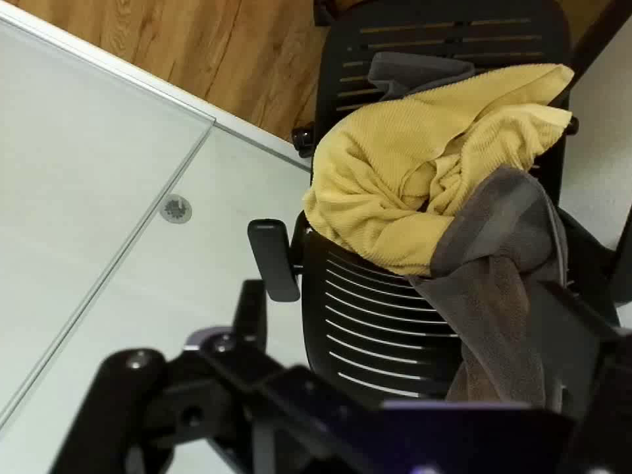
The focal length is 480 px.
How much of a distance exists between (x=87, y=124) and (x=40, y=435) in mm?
749

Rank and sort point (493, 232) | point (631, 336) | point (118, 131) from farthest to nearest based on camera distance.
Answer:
point (118, 131), point (493, 232), point (631, 336)

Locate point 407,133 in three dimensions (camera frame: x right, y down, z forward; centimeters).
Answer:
(15.9, -17.8, 83.8)

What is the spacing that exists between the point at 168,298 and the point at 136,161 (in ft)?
1.35

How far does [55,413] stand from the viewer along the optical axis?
671mm

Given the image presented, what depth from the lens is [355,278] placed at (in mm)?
855

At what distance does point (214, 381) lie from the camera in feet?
0.36

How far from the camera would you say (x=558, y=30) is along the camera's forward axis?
30.93 inches

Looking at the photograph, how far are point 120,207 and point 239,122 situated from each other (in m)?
0.53

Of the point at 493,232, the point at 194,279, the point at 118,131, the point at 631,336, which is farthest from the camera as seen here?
the point at 118,131

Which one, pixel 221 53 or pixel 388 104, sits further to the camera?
pixel 221 53

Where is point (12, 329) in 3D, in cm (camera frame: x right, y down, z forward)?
(-46.7, 14.3, 73.9)

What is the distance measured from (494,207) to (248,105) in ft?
2.76

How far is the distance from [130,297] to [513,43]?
0.78 metres

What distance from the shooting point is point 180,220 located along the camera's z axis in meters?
1.04

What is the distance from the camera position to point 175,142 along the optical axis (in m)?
1.25

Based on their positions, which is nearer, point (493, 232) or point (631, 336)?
point (631, 336)

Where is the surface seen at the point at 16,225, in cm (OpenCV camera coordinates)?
(-53.9, -2.1, 86.4)

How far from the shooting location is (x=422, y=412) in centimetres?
9.7

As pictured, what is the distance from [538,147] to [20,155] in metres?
1.00

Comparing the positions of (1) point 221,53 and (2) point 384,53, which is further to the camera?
(1) point 221,53

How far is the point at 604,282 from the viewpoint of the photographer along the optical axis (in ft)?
2.47

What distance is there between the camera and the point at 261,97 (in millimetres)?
1378
